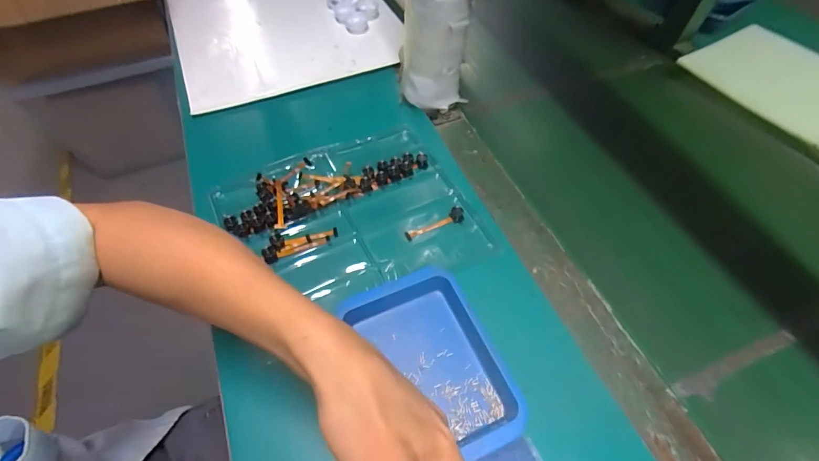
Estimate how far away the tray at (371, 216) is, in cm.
42.7
